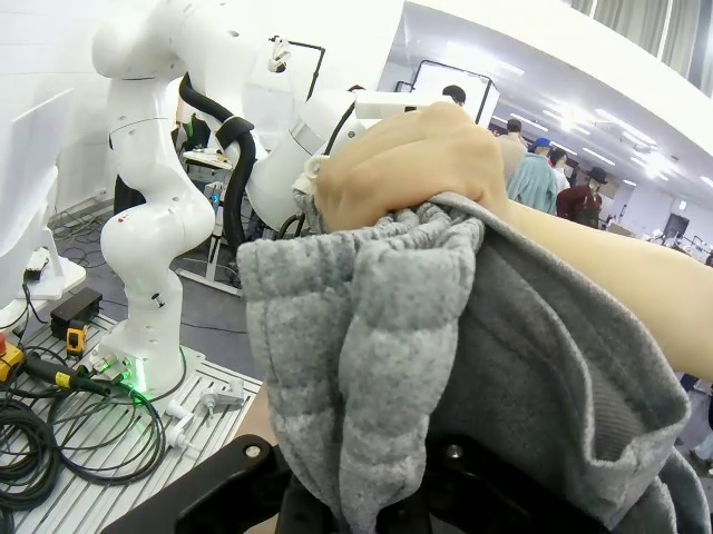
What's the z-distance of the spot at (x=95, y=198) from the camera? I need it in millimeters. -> I'd estimate 2920 mm.
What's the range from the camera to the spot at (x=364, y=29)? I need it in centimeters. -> The camera is 336.8 cm from the spot at (x=364, y=29).
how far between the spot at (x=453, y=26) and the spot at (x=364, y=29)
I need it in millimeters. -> ~951 mm
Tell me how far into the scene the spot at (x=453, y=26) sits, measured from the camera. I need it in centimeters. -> Estimated at 350.9 cm.
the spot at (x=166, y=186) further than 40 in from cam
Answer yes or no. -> No.
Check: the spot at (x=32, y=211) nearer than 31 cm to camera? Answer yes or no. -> No.
